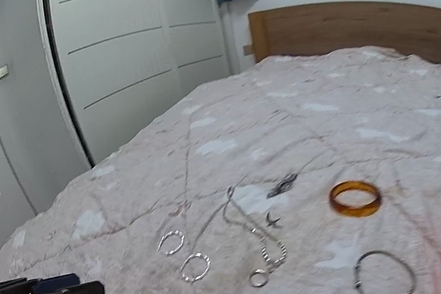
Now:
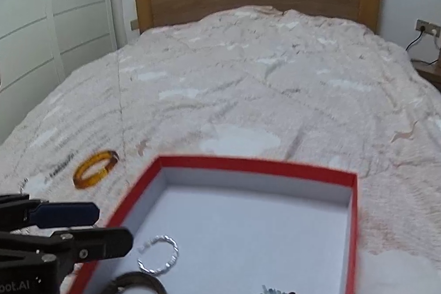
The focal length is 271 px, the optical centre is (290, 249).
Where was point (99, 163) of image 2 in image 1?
[355, 193]
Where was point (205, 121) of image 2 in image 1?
[439, 173]
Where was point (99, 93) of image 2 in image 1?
[265, 114]
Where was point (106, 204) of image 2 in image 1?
[402, 240]
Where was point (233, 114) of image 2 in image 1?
out of view
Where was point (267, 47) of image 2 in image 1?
[415, 95]
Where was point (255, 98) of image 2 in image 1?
out of view
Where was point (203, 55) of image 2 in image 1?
[359, 94]
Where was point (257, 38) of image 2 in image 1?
[398, 83]
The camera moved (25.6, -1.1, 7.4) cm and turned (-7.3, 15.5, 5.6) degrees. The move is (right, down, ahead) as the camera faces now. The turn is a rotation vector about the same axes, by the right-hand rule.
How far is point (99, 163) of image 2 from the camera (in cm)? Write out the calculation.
Same point in image 1: (355, 193)
Lens distortion: too large to triangulate
Estimated depth ≈ 30.2 cm
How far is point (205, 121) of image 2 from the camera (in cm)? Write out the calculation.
Same point in image 1: (439, 173)
Lens distortion: too large to triangulate
Estimated depth ≈ 36.7 cm
